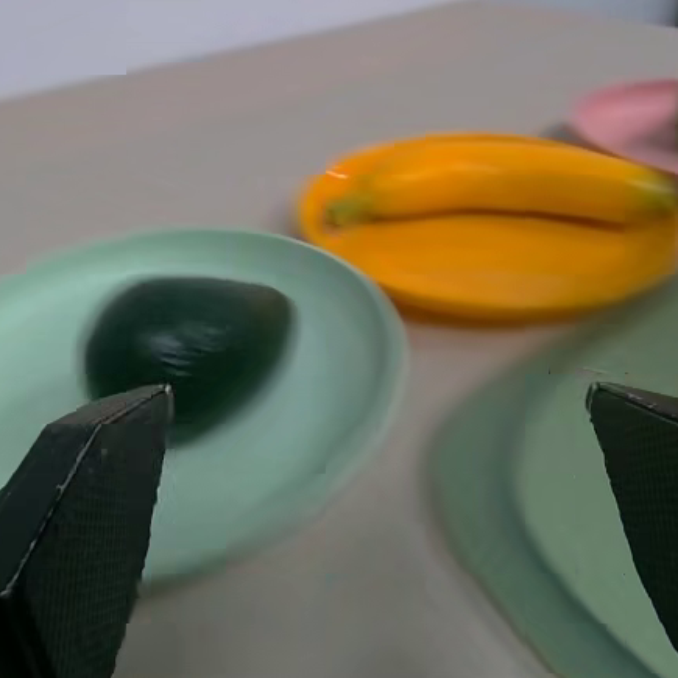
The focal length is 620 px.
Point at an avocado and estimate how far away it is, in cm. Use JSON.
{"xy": [209, 337], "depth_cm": 20.6}
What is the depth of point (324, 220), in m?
0.32
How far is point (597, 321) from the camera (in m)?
0.26
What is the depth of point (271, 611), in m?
0.17
